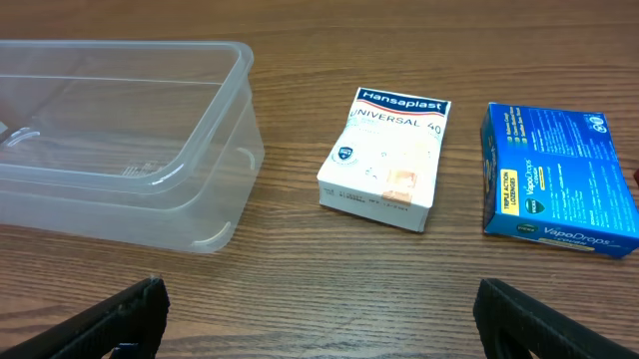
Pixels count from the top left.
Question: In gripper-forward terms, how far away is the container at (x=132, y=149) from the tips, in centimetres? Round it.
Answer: 23 cm.

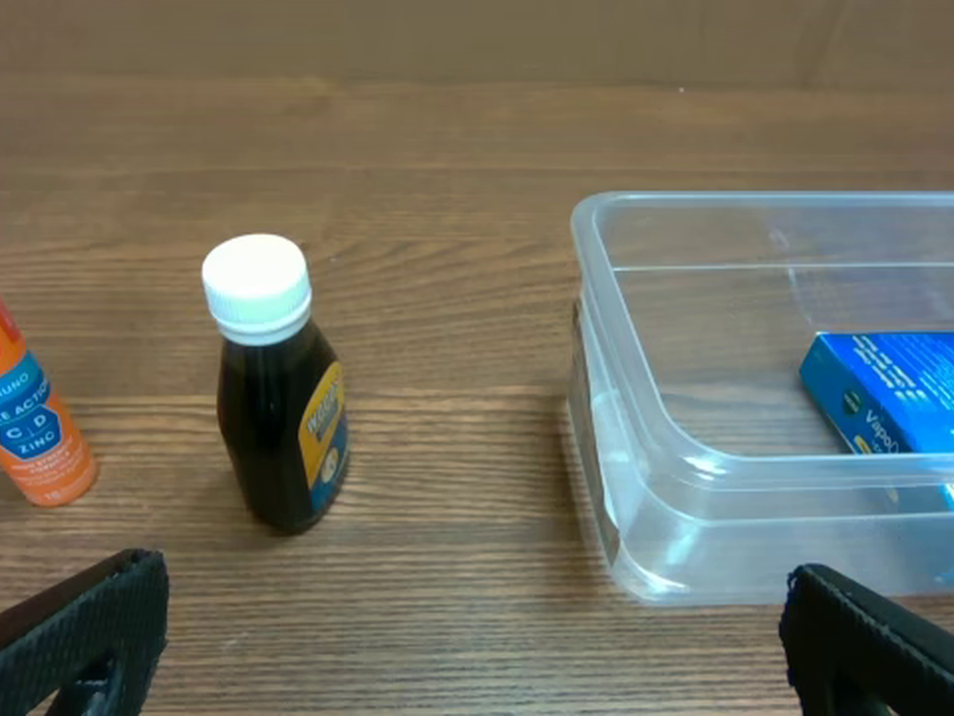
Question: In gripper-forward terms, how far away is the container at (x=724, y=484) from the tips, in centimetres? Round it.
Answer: 6 cm.

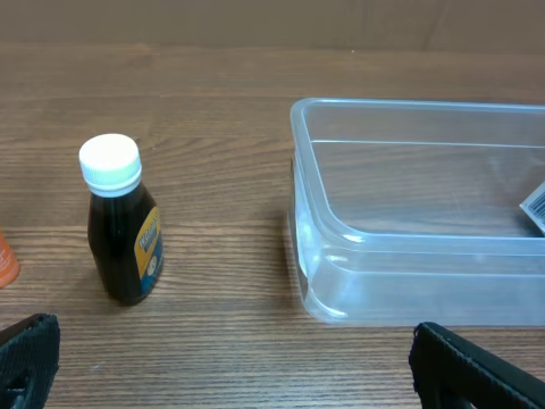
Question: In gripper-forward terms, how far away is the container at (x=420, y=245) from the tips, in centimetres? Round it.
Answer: 8 cm.

